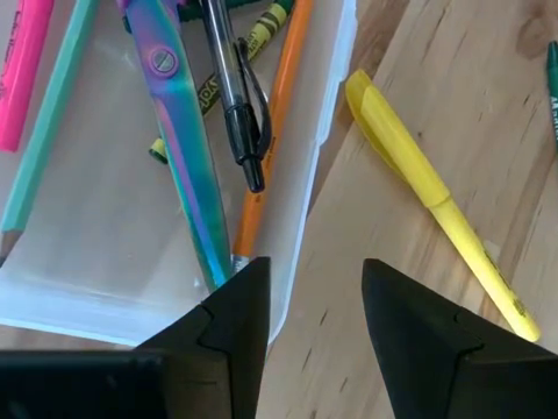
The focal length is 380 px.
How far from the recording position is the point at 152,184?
0.473 feet

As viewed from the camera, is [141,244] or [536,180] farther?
[536,180]

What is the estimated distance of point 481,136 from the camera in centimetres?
17.2

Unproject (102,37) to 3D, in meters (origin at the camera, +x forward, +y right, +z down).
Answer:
(0.146, -0.068, -0.066)

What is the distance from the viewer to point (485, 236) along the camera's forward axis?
167 mm

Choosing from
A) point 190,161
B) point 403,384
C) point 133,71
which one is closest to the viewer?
point 403,384

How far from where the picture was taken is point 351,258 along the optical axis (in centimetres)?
15.5

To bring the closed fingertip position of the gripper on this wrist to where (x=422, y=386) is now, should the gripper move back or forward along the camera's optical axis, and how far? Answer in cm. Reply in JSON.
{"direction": "back", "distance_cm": 3.9}

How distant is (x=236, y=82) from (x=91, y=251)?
81mm

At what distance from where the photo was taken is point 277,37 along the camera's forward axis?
0.519ft

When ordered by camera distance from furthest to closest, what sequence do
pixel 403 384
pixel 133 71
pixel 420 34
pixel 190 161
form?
pixel 420 34, pixel 133 71, pixel 190 161, pixel 403 384

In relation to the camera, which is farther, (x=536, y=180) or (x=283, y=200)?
(x=536, y=180)

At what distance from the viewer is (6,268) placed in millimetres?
133

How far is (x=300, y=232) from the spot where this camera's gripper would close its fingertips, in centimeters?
4.2

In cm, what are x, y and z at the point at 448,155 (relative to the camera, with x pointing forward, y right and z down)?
(16.8, 7.7, -2.4)

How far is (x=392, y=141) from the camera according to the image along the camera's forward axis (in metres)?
0.152

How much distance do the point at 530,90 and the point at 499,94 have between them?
19mm

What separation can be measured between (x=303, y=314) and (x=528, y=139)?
0.136 m

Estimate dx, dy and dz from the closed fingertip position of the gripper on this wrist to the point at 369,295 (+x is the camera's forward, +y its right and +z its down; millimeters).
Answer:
(-10, 11, 3)

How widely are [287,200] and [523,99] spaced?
0.422 ft

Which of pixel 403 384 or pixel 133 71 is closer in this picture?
pixel 403 384

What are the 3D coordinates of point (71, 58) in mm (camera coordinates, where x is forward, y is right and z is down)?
(138, -75, -55)

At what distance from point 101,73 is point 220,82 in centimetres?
4.7

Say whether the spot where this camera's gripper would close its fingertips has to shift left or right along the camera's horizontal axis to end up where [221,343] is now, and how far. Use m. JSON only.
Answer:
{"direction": "left", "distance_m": 0.022}

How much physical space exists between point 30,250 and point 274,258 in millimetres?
88

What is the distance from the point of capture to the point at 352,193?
15.8 centimetres

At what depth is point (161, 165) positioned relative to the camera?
0.145 meters
